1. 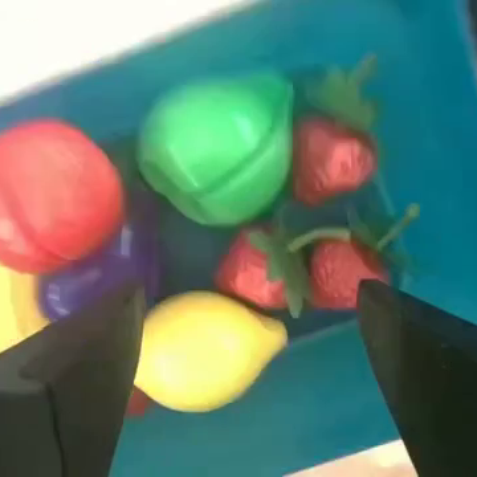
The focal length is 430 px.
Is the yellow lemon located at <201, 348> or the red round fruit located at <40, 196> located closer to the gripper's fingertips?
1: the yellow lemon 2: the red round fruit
1
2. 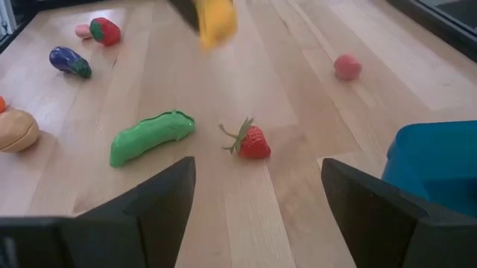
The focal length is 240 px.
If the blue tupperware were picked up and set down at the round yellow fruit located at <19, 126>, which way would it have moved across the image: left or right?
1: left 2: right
1
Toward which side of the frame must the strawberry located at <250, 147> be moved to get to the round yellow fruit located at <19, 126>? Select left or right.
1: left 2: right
1
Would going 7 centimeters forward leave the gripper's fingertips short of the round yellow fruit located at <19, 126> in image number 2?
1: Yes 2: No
1
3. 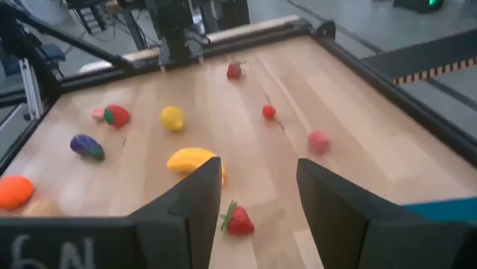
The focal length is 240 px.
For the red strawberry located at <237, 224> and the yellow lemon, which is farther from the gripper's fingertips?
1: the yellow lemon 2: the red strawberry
1
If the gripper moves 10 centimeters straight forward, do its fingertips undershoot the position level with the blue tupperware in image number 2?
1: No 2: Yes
1
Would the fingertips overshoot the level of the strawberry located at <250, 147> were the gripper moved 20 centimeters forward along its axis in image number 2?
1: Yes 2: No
1
